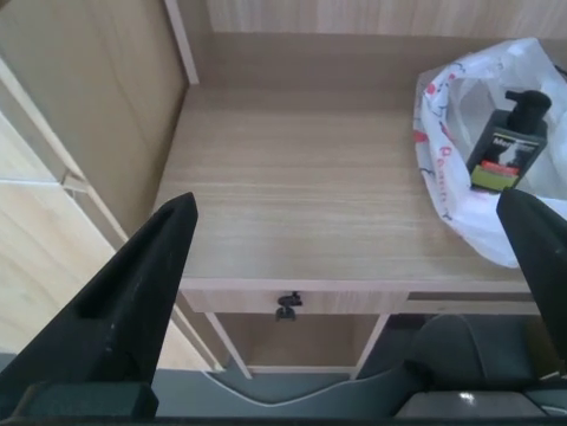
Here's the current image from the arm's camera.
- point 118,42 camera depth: 42 cm
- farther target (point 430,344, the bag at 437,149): point 430,344
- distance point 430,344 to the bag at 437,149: 77 cm
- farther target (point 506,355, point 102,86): point 506,355
